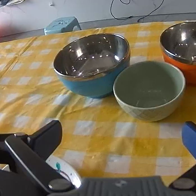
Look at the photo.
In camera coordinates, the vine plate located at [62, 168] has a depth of 25.2 cm.
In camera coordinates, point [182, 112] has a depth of 28.8 cm.
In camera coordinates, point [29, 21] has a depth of 171.1 cm.
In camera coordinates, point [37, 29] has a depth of 174.6 cm.
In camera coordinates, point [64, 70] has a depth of 34.7 cm.
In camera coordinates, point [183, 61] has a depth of 26.6 cm.
